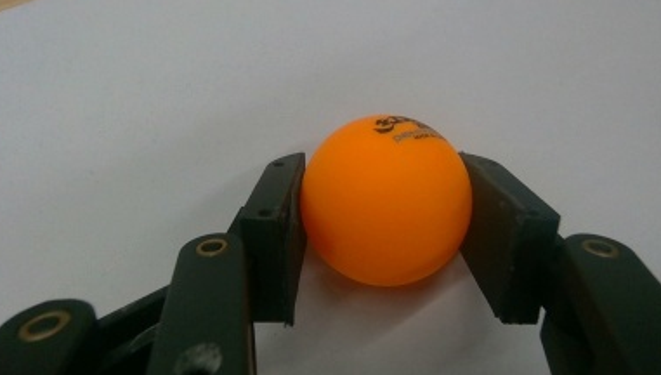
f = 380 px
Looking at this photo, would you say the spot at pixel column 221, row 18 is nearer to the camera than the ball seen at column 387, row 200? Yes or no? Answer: No
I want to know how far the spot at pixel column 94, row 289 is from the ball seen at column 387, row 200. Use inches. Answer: 3.5 inches
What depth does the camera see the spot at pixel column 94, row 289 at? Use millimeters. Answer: 105 millimeters
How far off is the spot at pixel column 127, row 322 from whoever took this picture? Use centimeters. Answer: 6.5 centimeters
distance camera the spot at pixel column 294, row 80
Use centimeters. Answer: 13.7 centimeters
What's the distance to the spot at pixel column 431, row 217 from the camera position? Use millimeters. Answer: 67 millimeters
